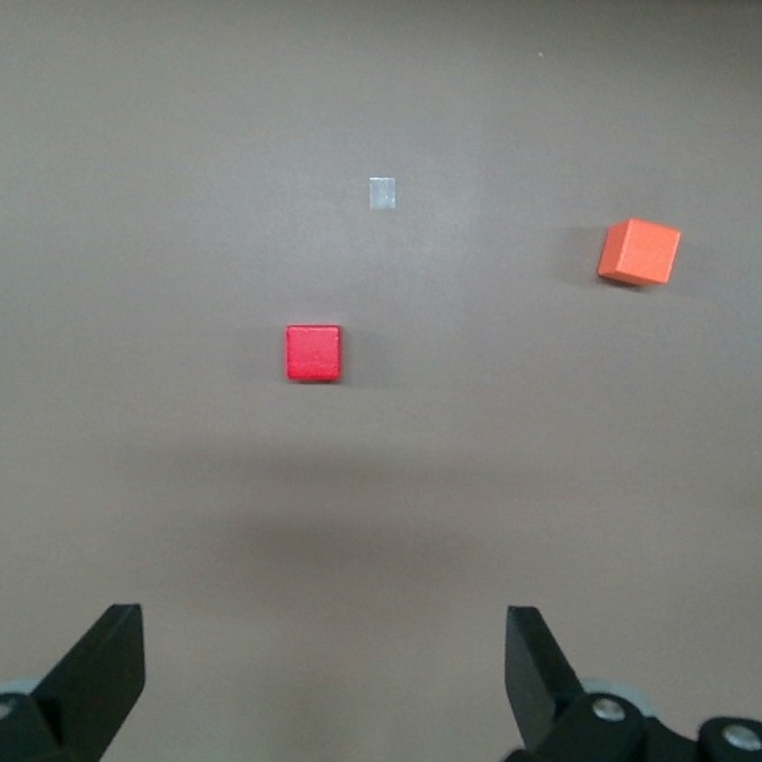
Input: If the orange block near (640, 246) were slid sideways to the nearer side edge of the photo, which edge would it reach, left or right? Format: JSON
Output: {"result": "right"}
Input: Is the orange block near (640, 246) lost if only the right half of the frame is kept? Format: JSON
Output: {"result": "no"}
